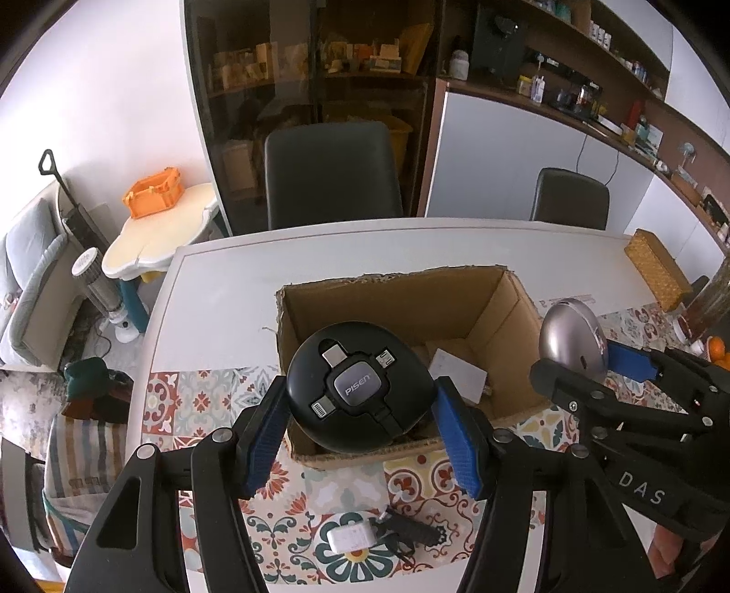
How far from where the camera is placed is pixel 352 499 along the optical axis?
0.26m

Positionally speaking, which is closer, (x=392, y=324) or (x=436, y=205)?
(x=392, y=324)

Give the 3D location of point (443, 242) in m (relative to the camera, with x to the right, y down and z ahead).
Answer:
(0.159, -0.131, 0.521)

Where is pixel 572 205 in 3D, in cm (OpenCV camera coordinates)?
(59.2, -29.6, 58.5)

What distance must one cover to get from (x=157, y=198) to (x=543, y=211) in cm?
150.9

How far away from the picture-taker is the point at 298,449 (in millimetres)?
172

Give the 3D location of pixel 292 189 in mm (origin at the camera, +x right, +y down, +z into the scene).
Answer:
(-198, -344, 734)

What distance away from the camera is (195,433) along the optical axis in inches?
11.59

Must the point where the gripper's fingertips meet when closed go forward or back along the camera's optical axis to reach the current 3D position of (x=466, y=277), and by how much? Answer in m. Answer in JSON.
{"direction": "forward", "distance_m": 0.137}

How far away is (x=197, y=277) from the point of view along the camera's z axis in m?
0.46

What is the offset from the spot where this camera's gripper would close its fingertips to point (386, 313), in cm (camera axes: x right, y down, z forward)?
(2.6, -3.2, 16.2)

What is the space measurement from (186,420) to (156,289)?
50.27 inches

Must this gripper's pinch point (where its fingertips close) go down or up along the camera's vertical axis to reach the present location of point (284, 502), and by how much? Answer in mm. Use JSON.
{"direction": "down", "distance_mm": 184}

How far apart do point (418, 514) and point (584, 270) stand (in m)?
0.61

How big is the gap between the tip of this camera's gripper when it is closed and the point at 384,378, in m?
0.03

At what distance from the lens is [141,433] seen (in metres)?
0.28

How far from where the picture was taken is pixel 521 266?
493 mm

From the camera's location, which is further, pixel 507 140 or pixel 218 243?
pixel 507 140

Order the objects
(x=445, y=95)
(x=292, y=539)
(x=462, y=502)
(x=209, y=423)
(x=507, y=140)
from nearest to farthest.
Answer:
(x=292, y=539)
(x=462, y=502)
(x=209, y=423)
(x=445, y=95)
(x=507, y=140)

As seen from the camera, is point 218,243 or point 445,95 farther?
point 445,95

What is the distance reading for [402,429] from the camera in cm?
9.7

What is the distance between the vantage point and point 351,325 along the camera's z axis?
111 millimetres

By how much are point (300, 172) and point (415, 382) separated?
2.502ft

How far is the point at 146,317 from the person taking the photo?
113.7 cm

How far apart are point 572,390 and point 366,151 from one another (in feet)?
2.63

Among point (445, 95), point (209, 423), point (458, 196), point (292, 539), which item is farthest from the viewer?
point (458, 196)

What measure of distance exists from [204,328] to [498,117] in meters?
1.07
